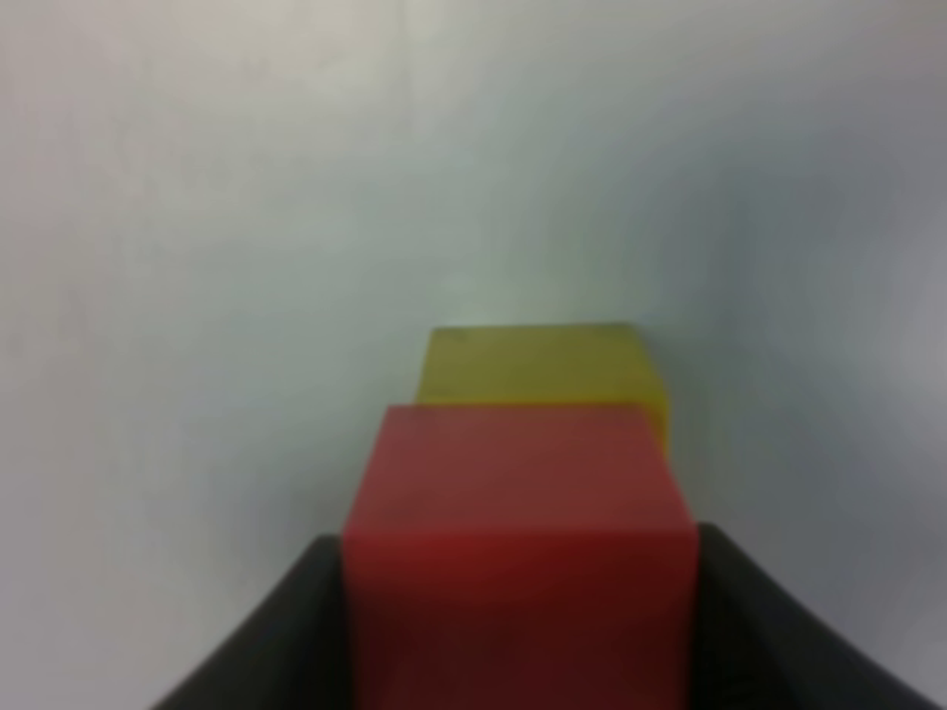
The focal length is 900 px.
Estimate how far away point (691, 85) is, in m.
0.17
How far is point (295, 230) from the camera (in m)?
0.17
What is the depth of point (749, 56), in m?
0.16
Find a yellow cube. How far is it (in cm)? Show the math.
Pixel: (540, 372)
Opposite edges: (428, 346), (667, 393)
Size in the image = √((667 - 428)² + (393 - 346)²) = 244 px
True size ≈ 4.6 cm
Distance = focal length · true size / size in the image = 900 · 4.6 / 244 = 17.0 cm
